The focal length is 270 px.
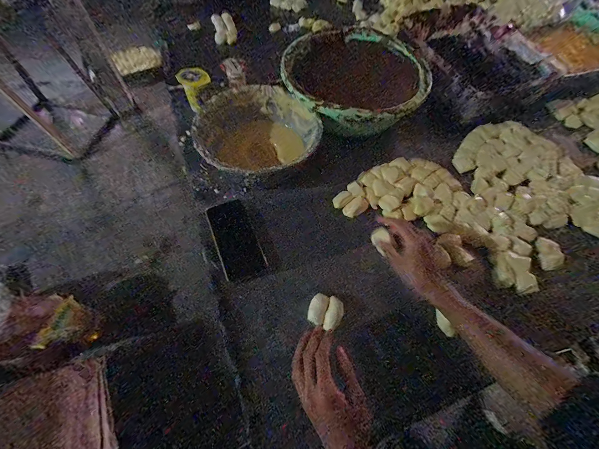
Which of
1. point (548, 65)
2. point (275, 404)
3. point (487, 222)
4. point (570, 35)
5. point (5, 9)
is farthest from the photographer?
point (5, 9)

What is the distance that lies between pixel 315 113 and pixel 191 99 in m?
0.330

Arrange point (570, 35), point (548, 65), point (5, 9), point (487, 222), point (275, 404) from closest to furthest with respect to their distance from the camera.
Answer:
point (275, 404)
point (487, 222)
point (548, 65)
point (570, 35)
point (5, 9)

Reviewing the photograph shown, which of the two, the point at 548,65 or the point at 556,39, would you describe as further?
the point at 556,39

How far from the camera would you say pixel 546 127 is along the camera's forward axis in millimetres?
775

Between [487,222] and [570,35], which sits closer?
[487,222]

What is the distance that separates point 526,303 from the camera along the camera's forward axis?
49.5 cm

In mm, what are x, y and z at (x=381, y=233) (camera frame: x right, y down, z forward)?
(149, 17, 497)

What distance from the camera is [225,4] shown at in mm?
1056

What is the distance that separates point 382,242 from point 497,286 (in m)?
0.236

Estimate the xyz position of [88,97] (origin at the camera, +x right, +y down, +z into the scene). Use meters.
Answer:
(-1.579, -0.953, 2.058)

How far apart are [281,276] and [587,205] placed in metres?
0.680

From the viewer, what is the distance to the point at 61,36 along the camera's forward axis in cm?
161.3

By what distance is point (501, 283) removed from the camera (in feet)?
1.678

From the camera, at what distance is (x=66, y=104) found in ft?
6.629

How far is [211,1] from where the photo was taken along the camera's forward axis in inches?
41.25

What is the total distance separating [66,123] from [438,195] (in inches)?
97.74

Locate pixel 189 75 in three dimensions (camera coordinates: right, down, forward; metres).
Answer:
(-0.273, -0.370, 0.681)

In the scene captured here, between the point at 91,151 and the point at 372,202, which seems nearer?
the point at 372,202

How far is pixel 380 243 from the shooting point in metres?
0.490

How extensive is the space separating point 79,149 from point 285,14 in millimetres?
1760

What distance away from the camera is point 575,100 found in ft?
2.478

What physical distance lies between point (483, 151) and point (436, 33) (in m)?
0.454
